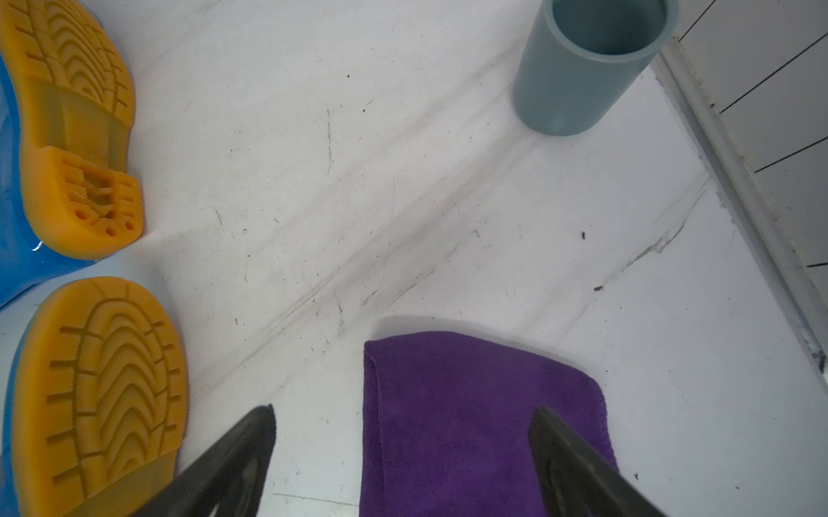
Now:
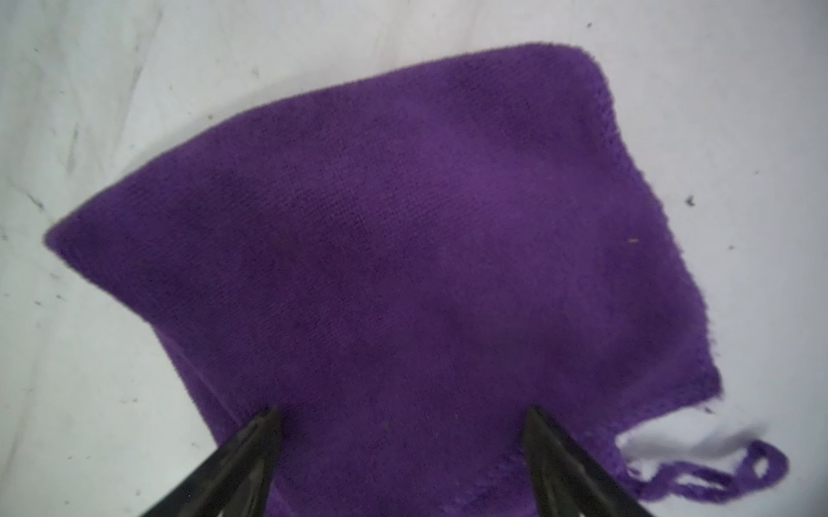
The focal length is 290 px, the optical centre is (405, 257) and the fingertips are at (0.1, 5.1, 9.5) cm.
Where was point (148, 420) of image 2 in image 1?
[327, 435]
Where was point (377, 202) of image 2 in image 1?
[499, 404]
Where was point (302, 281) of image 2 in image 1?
[448, 414]
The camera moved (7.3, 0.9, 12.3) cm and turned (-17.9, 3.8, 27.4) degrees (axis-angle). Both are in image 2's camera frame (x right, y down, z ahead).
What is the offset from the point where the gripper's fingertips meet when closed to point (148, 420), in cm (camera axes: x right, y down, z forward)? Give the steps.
Same point in image 1: (327, 435)
Lens distortion: small
With the camera's turn undone = (327, 435) rotated by (17.9, -3.8, -27.4) degrees = (379, 348)
Disparity in x = 379 - 148 = 231 px
Pixels from centre = 379 - 405 = -26 px
Depth = (focal length × move right - pixels from centre × move ahead) / disparity = (290 × 7.3 - (-26) × 12.3) / 231 = (2117 - (-319.8)) / 231 = 2436.8 / 231 = 10.5 cm
Right of the camera ≈ -9.3 cm
Down from the camera ≈ 5.5 cm
Offset = (right, down, depth) - fingertips = (-9.3, 5.5, 10.5) - (0.1, 5.1, 9.5) = (-9.4, 0.4, 1.0) cm
Between the fingers? no
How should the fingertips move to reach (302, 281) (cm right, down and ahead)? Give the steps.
Same point in image 1: (448, 414)
Lens distortion: small
With the camera's turn undone = (448, 414) rotated by (17.9, -3.8, -27.4) degrees = (466, 285)
Disparity in x = 466 - 302 = 164 px
Pixels from centre = 466 - 405 = 61 px
Depth = (focal length × move right - pixels from centre × move ahead) / disparity = (290 × 7.3 - 61 × 12.3) / 164 = (2117 - 750.3) / 164 = 1366.7 / 164 = 8.3 cm
Right of the camera = (x - centre x) × depth / focal length = (302 - 405) × 8.3 / 290 = -2.9 cm
Down from the camera = (y - centre y) × depth / focal length = (281 - 257) × 8.3 / 290 = 0.7 cm
Offset = (right, down, depth) - fingertips = (-2.9, 0.7, 8.3) - (0.1, 5.1, 9.5) = (-3.0, -4.4, -1.2) cm
Between the fingers? no
